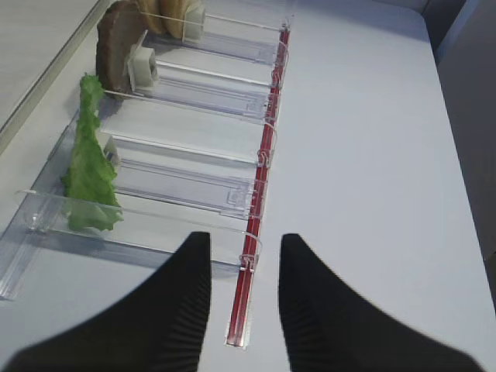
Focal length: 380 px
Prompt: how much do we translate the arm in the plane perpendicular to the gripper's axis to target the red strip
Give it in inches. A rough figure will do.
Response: 0 in left, 4 in down.

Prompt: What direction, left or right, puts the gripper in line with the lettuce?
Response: Left.

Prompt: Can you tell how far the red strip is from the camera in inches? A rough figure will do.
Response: About 12 in.

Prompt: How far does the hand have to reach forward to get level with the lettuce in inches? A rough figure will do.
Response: About 5 in.

